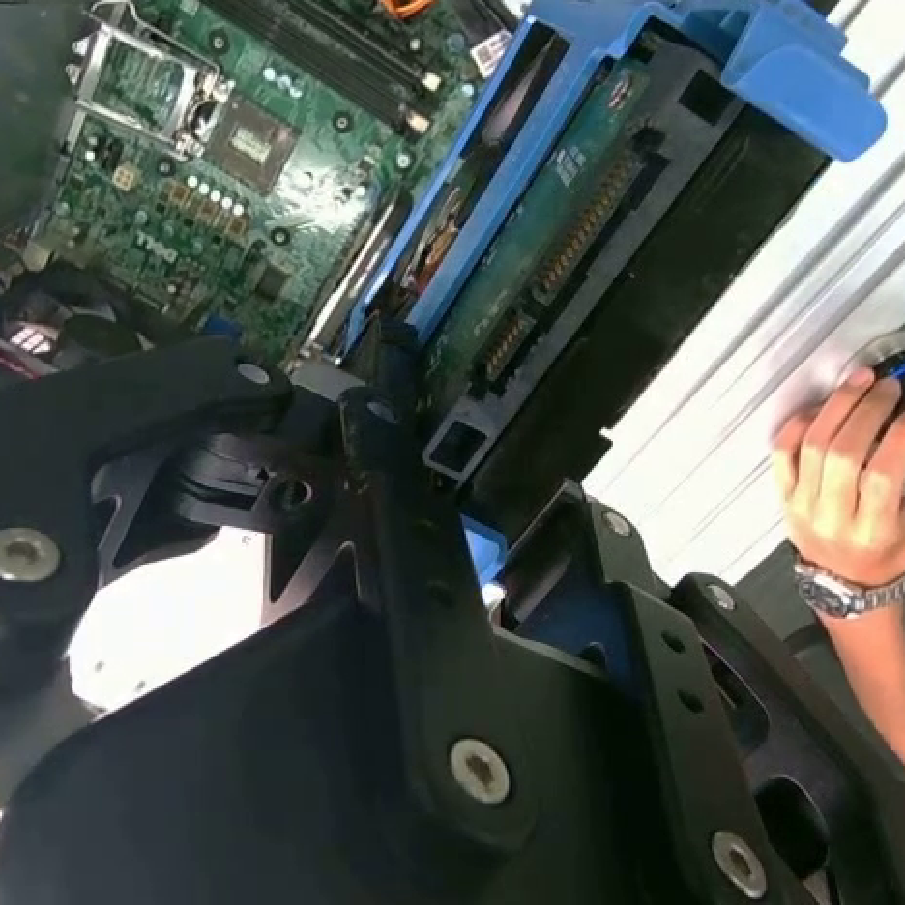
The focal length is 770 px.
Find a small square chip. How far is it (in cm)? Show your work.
Location: (250, 145)
Edges: (217, 127), (285, 164)
Span in pixels = sqrt((285 - 217)^2 + (164 - 127)^2) = 77 px
Actual span ≈ 4.1 cm
Depth = focal length * actual span / span in pixels = 770 * 4.1 / 77 = 41.0 cm
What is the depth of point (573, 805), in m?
0.07
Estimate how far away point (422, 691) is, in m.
0.07
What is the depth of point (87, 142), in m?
0.43
